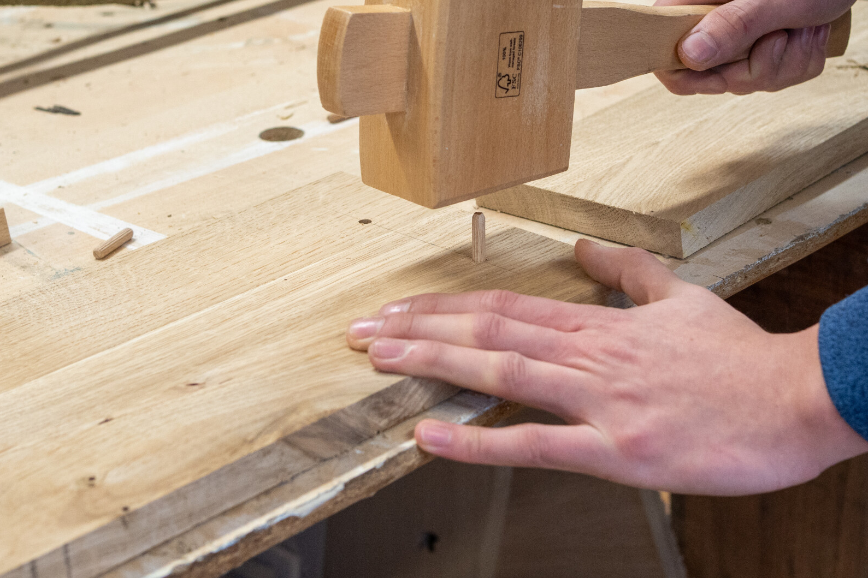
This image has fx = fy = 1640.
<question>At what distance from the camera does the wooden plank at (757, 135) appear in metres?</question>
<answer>1.098 m</answer>
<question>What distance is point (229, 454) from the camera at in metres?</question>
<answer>0.775 m</answer>
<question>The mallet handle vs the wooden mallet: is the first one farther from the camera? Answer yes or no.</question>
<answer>Yes</answer>
